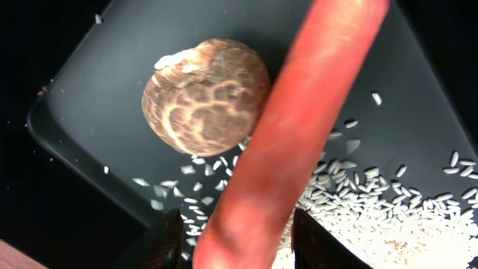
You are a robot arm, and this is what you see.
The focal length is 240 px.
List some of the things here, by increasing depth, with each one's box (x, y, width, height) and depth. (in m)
- white rice grain: [371, 92, 11, 14], 0.101 m
- white rice grain: [450, 151, 9, 16], 0.109 m
- black tray: [28, 0, 449, 227], 0.118 m

